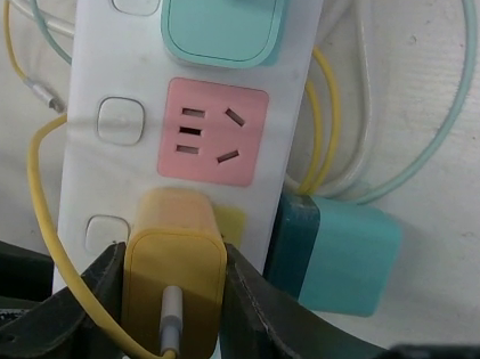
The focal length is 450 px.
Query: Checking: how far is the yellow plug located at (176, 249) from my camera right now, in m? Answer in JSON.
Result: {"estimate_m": 0.118}
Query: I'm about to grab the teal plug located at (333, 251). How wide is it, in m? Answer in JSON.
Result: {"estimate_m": 0.045}
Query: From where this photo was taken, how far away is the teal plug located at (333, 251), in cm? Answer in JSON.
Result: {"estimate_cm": 16.2}
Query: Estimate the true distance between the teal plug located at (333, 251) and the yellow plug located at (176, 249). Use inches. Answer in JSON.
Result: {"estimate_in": 2.8}
